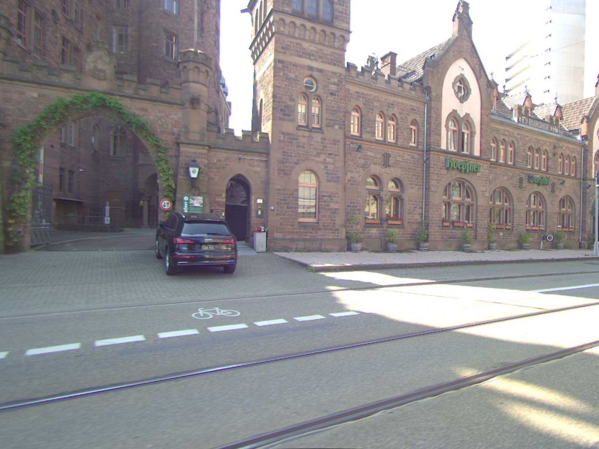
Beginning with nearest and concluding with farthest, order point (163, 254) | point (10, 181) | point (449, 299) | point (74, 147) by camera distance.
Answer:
point (449, 299)
point (163, 254)
point (10, 181)
point (74, 147)

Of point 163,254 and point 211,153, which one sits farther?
point 211,153

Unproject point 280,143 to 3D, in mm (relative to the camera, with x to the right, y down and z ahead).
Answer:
(-792, -3317, 15761)

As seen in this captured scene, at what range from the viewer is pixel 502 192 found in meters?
23.5

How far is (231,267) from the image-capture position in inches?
414

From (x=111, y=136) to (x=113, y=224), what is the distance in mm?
7426

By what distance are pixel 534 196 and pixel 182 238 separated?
25235 mm

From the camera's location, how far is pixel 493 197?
22.9m

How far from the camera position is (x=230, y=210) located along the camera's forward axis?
66.0 ft

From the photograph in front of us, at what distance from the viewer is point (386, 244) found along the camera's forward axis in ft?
59.1

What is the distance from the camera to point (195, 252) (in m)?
9.85

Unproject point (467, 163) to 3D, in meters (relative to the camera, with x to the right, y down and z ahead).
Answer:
(9.62, -3.37, 20.57)

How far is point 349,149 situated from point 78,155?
62.0 ft

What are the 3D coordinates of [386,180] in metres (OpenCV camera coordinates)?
(4.46, -2.18, 18.60)

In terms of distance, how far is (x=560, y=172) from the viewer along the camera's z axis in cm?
2649

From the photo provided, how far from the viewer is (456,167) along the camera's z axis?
20.4 metres

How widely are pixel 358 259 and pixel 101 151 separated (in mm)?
23307

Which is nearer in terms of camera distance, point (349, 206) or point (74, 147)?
point (349, 206)

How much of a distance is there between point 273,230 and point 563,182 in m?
24.0

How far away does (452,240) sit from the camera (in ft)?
66.4

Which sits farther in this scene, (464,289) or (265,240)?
(265,240)

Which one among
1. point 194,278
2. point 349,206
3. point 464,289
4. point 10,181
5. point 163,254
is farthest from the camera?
point 349,206

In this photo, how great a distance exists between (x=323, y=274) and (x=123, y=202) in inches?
881
